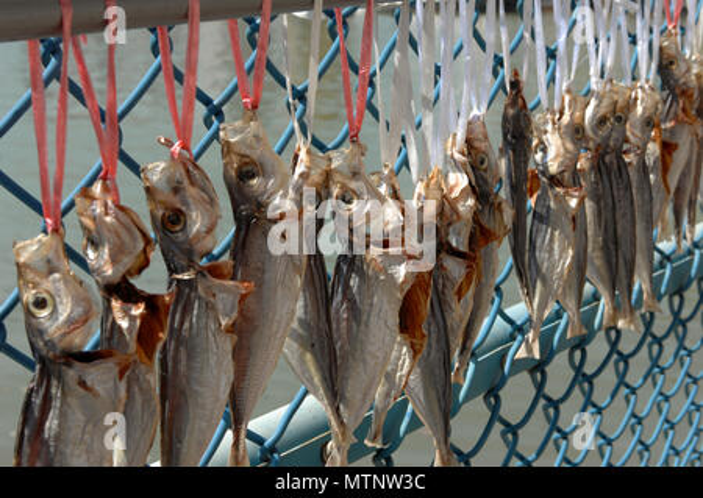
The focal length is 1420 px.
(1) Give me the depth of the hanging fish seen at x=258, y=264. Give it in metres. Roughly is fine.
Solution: 0.85 metres
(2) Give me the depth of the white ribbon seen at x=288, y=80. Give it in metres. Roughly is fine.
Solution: 0.91 metres
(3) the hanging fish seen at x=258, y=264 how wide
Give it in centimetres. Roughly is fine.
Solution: 4 centimetres
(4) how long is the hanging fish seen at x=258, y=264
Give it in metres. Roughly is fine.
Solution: 0.21 metres
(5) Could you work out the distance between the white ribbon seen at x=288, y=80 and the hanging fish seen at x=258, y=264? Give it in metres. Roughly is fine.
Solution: 0.13 metres
